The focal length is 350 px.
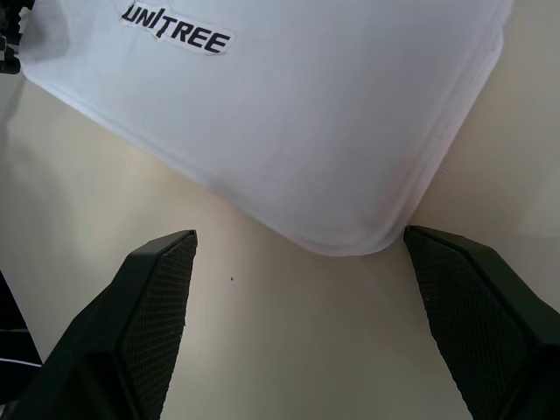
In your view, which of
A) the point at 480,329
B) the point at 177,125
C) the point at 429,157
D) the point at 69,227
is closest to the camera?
the point at 480,329

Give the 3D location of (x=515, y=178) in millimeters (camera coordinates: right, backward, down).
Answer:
(64, -91, -8)

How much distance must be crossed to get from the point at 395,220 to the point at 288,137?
39 millimetres

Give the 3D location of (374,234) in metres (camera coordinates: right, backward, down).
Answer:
(0.027, -0.096, 0.007)

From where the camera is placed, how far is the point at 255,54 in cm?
11.7

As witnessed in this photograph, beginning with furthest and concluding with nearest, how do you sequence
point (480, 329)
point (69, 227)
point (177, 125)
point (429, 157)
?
point (69, 227) → point (177, 125) → point (429, 157) → point (480, 329)

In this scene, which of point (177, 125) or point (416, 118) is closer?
point (416, 118)

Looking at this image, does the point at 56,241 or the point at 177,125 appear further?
the point at 56,241

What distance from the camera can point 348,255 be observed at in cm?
10.1

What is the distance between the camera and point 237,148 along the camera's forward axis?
0.117 m

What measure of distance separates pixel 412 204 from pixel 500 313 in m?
0.039

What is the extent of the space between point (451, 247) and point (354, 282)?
0.033 metres

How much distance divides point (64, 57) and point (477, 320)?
220 mm

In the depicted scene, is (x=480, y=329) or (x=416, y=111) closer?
(x=480, y=329)

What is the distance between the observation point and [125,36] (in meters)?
0.159

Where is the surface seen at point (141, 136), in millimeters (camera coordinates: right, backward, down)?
(-55, -142, -30)

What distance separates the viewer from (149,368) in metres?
0.069

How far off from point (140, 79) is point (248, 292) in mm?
102

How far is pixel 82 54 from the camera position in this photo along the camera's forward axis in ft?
0.577

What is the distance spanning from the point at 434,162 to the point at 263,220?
0.176 feet

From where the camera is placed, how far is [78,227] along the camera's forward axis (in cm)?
19.5

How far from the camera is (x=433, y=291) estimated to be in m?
0.085

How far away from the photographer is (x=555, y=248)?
0.289 ft
